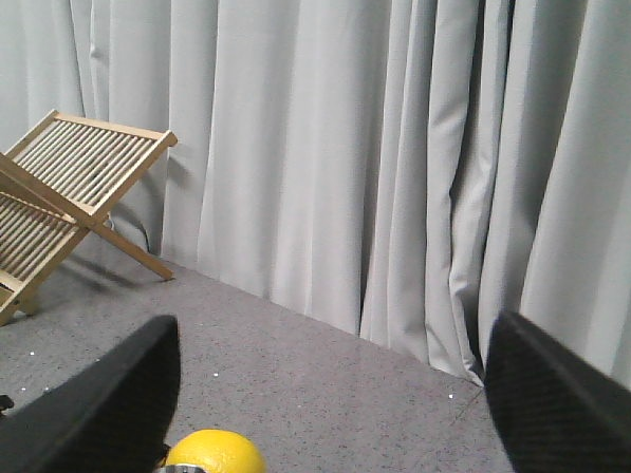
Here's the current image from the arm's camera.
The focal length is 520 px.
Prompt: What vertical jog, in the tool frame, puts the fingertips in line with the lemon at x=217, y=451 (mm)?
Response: Down by 261 millimeters

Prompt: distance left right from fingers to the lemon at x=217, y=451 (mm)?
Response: Left by 98 millimeters

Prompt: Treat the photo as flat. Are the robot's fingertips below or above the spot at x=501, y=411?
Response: Above

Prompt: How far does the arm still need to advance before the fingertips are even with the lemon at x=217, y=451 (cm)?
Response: About 22.9 centimeters

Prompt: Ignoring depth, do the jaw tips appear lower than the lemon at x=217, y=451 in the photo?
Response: No

